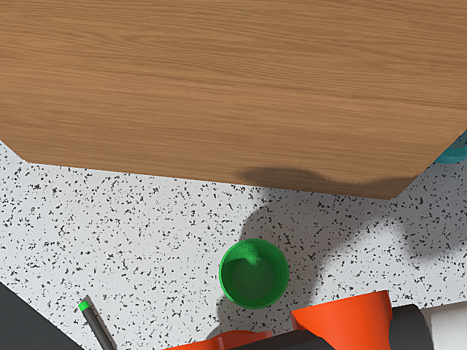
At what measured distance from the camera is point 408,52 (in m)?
0.803

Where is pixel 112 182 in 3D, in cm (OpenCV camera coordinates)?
(-16.1, 1.0, 127.3)

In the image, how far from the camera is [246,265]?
1.248 metres

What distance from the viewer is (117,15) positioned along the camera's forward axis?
0.811 metres

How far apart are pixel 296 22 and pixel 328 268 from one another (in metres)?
0.514

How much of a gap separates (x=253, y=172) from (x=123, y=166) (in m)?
0.176

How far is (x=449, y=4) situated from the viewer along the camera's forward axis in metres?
0.811

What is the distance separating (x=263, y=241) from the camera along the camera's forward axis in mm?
1179

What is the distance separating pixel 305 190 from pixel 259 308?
0.604 feet

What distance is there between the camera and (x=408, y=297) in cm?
124.3

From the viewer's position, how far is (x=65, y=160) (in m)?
1.234

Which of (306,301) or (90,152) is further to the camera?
(306,301)

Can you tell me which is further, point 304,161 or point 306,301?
point 306,301

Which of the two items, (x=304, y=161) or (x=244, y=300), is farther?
(x=244, y=300)

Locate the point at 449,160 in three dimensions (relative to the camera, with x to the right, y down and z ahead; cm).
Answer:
(28.3, -2.0, 125.0)

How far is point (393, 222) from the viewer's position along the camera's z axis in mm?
1261

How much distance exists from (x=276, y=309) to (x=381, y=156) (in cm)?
32.1
